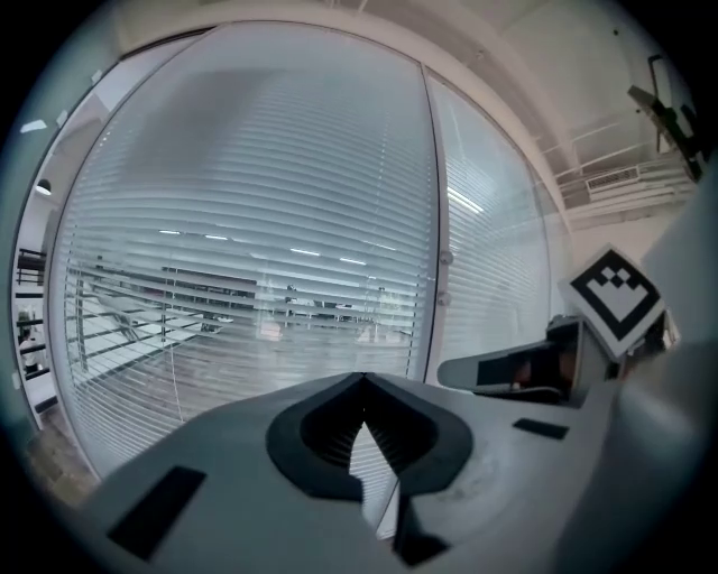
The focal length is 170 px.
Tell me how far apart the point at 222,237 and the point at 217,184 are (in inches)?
4.53

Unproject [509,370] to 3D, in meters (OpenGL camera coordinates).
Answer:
(0.099, -0.055, -0.084)

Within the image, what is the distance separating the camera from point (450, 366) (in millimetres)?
129

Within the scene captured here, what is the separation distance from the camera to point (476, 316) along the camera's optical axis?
468 mm

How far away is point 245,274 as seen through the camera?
26.2 centimetres

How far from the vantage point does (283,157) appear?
28.4cm

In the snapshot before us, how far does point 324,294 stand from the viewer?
1.021 feet

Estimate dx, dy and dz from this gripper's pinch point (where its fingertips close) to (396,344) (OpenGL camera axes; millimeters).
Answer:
(71, -73, -251)

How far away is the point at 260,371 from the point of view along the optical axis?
26.3 cm

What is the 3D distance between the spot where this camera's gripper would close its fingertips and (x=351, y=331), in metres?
0.221

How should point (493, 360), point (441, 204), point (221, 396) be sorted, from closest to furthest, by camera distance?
point (493, 360) → point (221, 396) → point (441, 204)

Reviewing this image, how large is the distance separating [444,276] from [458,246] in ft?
0.441

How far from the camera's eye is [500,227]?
556 mm

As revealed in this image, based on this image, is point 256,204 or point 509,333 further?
point 509,333

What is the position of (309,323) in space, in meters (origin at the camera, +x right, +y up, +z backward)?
(-0.095, -0.065, -0.299)

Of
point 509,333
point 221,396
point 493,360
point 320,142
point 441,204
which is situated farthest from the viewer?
point 509,333

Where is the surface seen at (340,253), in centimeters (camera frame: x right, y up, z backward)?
(-4.0, 6.6, -32.4)

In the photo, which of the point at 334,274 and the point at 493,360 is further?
the point at 334,274

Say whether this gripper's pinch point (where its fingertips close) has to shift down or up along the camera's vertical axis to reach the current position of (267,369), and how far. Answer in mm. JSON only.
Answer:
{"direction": "down", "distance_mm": 95}

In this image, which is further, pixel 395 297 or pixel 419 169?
pixel 419 169

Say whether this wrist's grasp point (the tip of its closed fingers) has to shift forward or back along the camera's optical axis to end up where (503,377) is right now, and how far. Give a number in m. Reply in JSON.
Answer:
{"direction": "back", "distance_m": 0.025}

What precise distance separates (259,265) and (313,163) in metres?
0.242

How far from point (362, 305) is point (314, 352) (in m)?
0.130

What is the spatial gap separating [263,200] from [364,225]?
8.14 inches

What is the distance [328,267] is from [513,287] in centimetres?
75.2

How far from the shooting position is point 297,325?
0.292 m

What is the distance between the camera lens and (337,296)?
31.9cm
